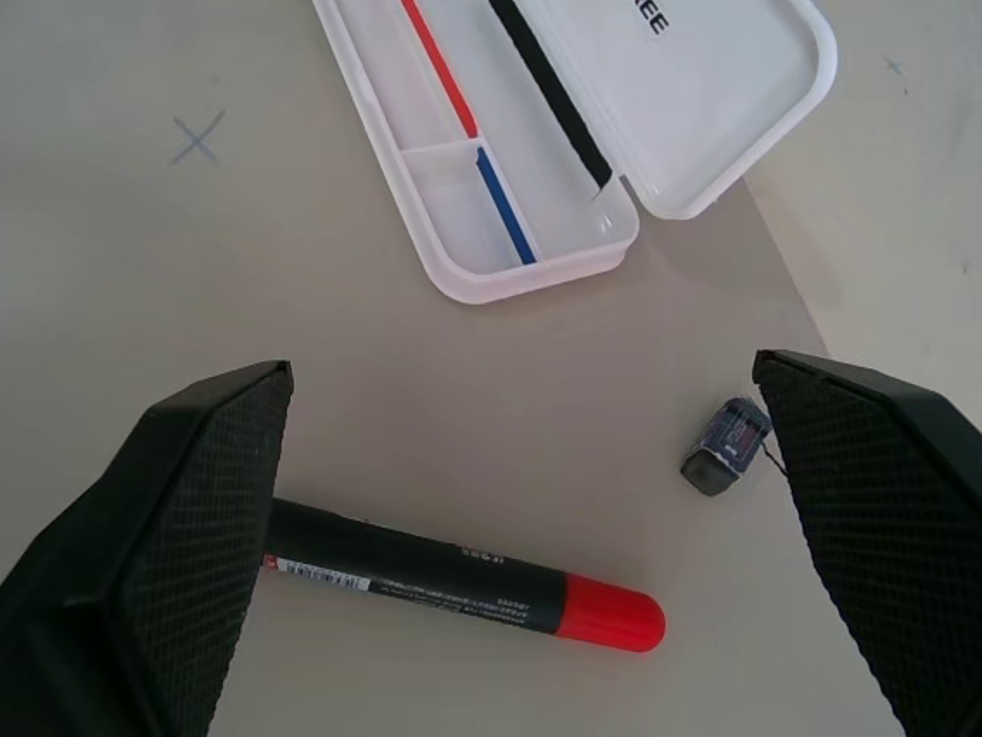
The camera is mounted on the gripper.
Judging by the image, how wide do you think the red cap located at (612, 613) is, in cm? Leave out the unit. 1.5
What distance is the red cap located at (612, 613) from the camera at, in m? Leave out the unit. 0.191
